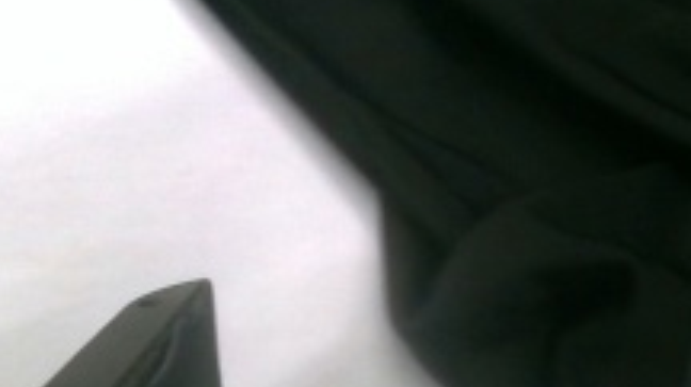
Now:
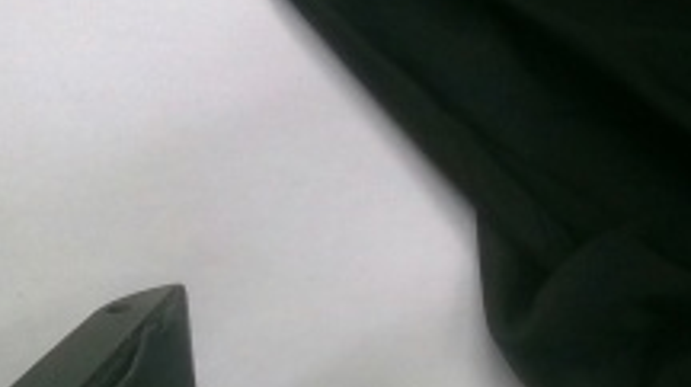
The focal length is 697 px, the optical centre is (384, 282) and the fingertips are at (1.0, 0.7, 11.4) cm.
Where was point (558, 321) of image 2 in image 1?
[459, 300]
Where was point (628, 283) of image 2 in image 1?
[526, 255]
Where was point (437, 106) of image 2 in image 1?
[335, 81]
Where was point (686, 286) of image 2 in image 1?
[582, 255]
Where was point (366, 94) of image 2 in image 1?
[260, 72]
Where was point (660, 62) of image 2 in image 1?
[568, 25]
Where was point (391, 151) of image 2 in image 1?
[288, 133]
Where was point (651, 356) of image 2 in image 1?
[553, 329]
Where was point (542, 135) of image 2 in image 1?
[446, 108]
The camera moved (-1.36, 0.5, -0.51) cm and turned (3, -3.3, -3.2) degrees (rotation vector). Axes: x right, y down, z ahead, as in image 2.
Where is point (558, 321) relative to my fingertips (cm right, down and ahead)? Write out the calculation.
In image 1: (459, 300)
Lens distortion: small
Without the rotation = (459, 300) rotated by (-3, 3.3, 3.2) degrees = (498, 342)
Parallax in x = 498 - 558 = -60 px
Pixels from centre = 498 - 384 = 114 px
Depth = (focal length × move right - pixels from centre × move ahead) / parallax = (697 × (-1.36) - 114 × (-0.51)) / (-60) = (-947.92 - (-58.14)) / (-60) = -889.78 / (-60) = 14.8 cm
Right of the camera = (x - centre x) × depth / focal length = (558 - 384) × 14.8 / 697 = 3.7 cm
Down from the camera = (y - centre y) × depth / focal length = (321 - 282) × 14.8 / 697 = 0.8 cm
Offset = (right, down, depth) - fingertips = (3.7, 0.8, 14.8) - (1.0, 0.7, 11.4) = (2.7, 0.1, 3.4) cm
Between the fingers? no
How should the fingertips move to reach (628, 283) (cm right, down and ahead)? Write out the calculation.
In image 1: (526, 255)
Lens distortion: small
Without the rotation = (526, 255) rotated by (-3, 3.3, 3.2) degrees = (569, 301)
Parallax in x = 569 - 628 = -59 px
Pixels from centre = 569 - 384 = 185 px
Depth = (focal length × move right - pixels from centre × move ahead) / parallax = (697 × (-1.36) - 185 × (-0.51)) / (-59) = (-947.92 - (-94.35)) / (-59) = -853.57 / (-59) = 14.5 cm
Right of the camera = (x - centre x) × depth / focal length = (628 - 384) × 14.5 / 697 = 5.1 cm
Down from the camera = (y - centre y) × depth / focal length = (283 - 282) × 14.5 / 697 = 0.0 cm
Offset = (right, down, depth) - fingertips = (5.1, 0.0, 14.5) - (1.0, 0.7, 11.4) = (4.1, -0.7, 3.1) cm
Between the fingers? no
